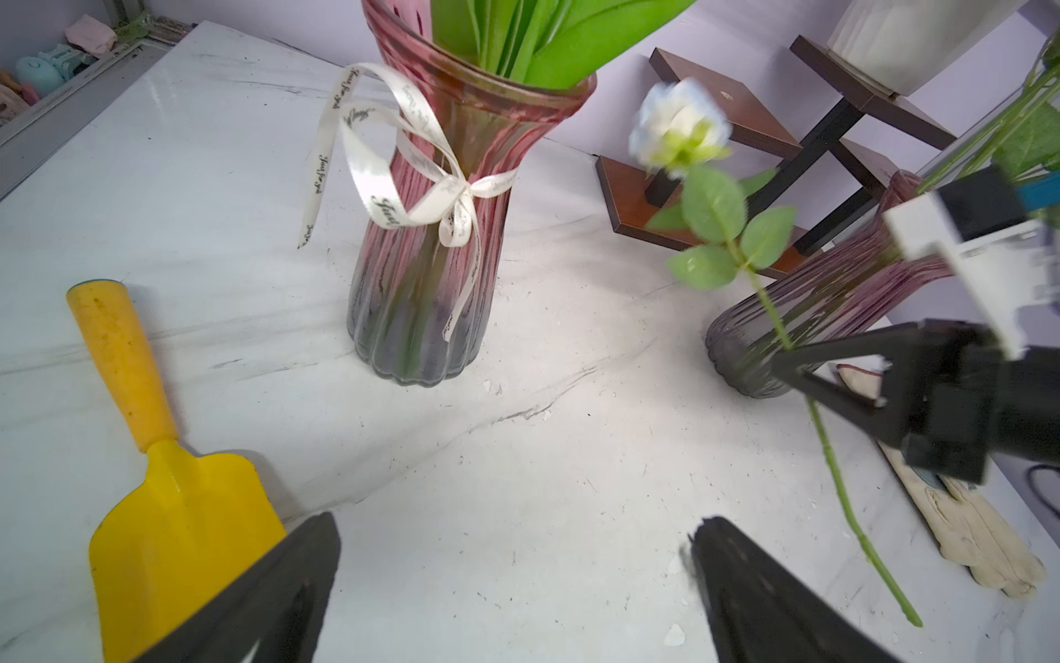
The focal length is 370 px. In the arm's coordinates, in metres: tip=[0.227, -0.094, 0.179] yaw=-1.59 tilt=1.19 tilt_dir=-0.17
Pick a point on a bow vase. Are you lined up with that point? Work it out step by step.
Bow vase: at (424, 275)
Going straight down, the gripper lands at: (420, 605)
Offset right in the image ≈ -0.038 m
Offset up in the image ≈ 0.132 m
Image right, in the arm's axes = (cos(yaw), sin(yaw)) = (cos(-1.59), sin(-1.59)) = (-0.019, -1.000)
Image up, in the arm's axes = (-sin(yaw), cos(yaw)) = (1.000, -0.019)
Move = offset right · image right + offset up · image up = -0.038 · (-0.019, -1.000) + 0.132 · (1.000, -0.019) = (0.133, 0.035) m
Goal = tip + move = (0.227, -0.094) + (0.133, 0.035) = (0.360, -0.059) m
Length of the move = √(0.133² + 0.035²) = 0.138 m
Lined up (within 0.02 m)? 0.138 ≥ 0.02, so no
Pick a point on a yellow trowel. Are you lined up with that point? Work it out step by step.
Yellow trowel: at (171, 516)
Going straight down, the gripper lands at: (420, 605)
Offset right in the image ≈ -0.135 m
Offset up in the image ≈ 0.031 m
Image right, in the arm's axes = (cos(yaw), sin(yaw)) = (cos(-1.59), sin(-1.59)) = (-0.019, -1.000)
Image up, in the arm's axes = (-sin(yaw), cos(yaw)) = (1.000, -0.019)
Move = offset right · image right + offset up · image up = -0.135 · (-0.019, -1.000) + 0.031 · (1.000, -0.019) = (0.034, 0.134) m
Goal = tip + move = (0.227, -0.094) + (0.034, 0.134) = (0.261, 0.040) m
Length of the move = √(0.034² + 0.134²) = 0.138 m
Lined up (within 0.02 m)? 0.138 ≥ 0.02, so no
